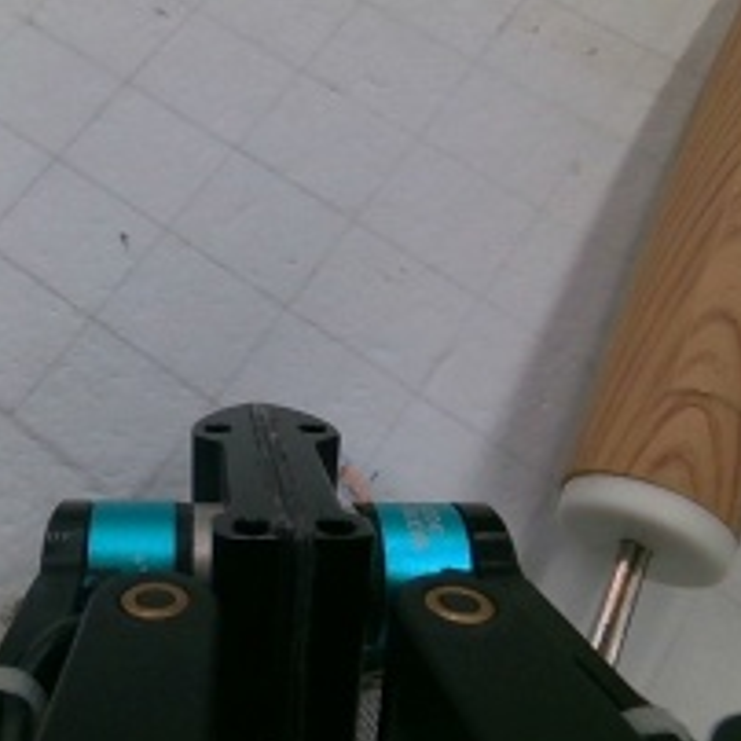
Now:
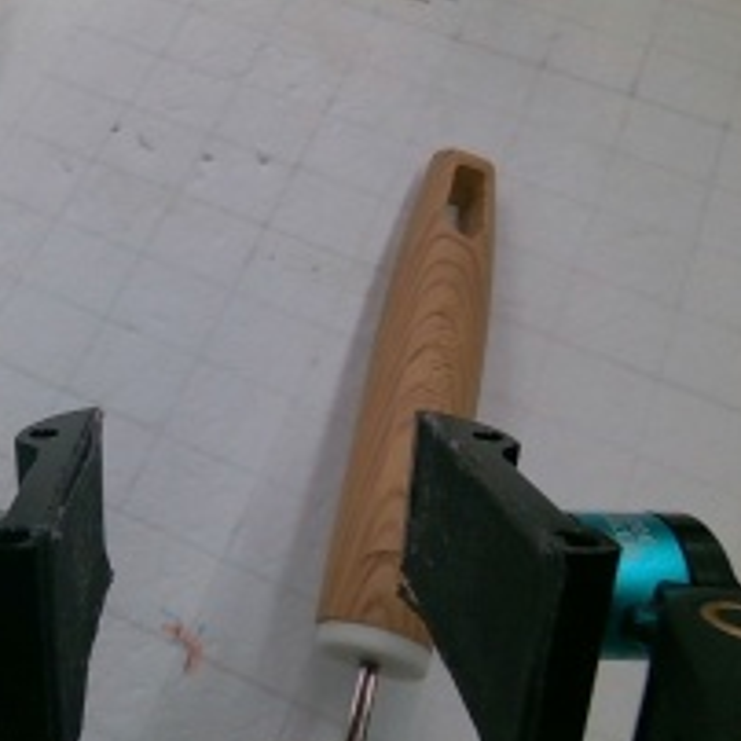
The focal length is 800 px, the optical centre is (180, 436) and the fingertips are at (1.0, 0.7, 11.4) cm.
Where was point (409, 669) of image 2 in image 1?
[703, 562]
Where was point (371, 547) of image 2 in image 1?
[674, 383]
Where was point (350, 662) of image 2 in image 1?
[606, 540]
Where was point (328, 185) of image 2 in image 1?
out of view
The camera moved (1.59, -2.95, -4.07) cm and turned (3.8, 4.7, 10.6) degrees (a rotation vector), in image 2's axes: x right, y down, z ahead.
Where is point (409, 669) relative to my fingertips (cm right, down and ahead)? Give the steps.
Same point in image 1: (703, 562)
Lens distortion: small
Corrected for the turn = (703, 562) rotated by (-3.8, -4.7, -10.6) degrees = (636, 520)
Parallax in x = 636 - 409 = 227 px
Pixels from centre = 636 - 180 = 456 px
Depth = (focal length * move right - pixels from centre * move ahead) / parallax = (800 * 1.59 - 456 * (-4.07)) / 227 = (1272 - (-1855.92)) / 227 = 3127.92 / 227 = 13.8 cm
Right of the camera = (x - centre x) * depth / focal length = (409 - 180) * 13.8 / 800 = 4.0 cm
Down from the camera = (y - centre y) * depth / focal length = (669 - 436) * 13.8 / 800 = 4.0 cm
Offset = (right, down, depth) - fingertips = (4.0, 4.0, 13.8) - (1.0, 0.7, 11.4) = (3.0, 3.3, 2.4) cm
If I closed now, would that point be between the fingertips? no
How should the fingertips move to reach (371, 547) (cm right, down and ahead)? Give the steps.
Same point in image 1: (674, 383)
Lens distortion: small
Corrected for the turn = (674, 383) rotated by (-3.8, -4.7, -10.6) degrees = (573, 357)
Parallax in x = 573 - 371 = 202 px
Pixels from centre = 573 - 180 = 393 px
Depth = (focal length * move right - pixels from centre * move ahead) / parallax = (800 * 1.59 - 393 * (-4.07)) / 202 = (1272 - (-1599.51)) / 202 = 2871.51 / 202 = 14.2 cm
Right of the camera = (x - centre x) * depth / focal length = (371 - 180) * 14.2 / 800 = 3.4 cm
Down from the camera = (y - centre y) * depth / focal length = (547 - 436) * 14.2 / 800 = 2.0 cm
Offset = (right, down, depth) - fingertips = (3.4, 2.0, 14.2) - (1.0, 0.7, 11.4) = (2.4, 1.3, 2.8) cm
If I closed now, would that point be between the fingertips? no
